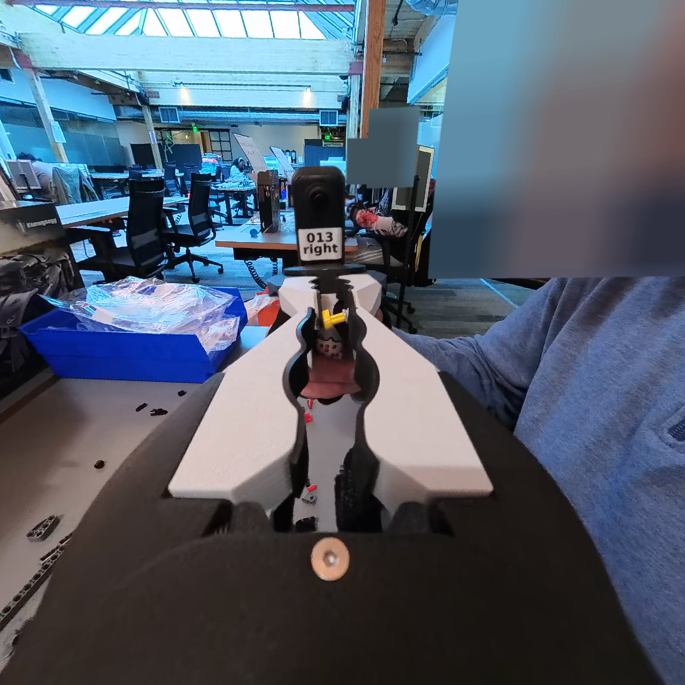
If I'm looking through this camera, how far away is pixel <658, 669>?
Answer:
about 18.6 centimetres
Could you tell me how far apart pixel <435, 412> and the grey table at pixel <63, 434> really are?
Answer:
about 53.7 centimetres
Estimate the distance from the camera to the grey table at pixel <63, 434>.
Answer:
about 41.3 centimetres
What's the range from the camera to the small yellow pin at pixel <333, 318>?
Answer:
about 15.7 centimetres
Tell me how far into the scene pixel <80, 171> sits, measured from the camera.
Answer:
about 419.8 centimetres
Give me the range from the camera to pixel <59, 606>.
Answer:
about 4.6 centimetres
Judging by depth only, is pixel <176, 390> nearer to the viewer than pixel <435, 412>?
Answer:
no
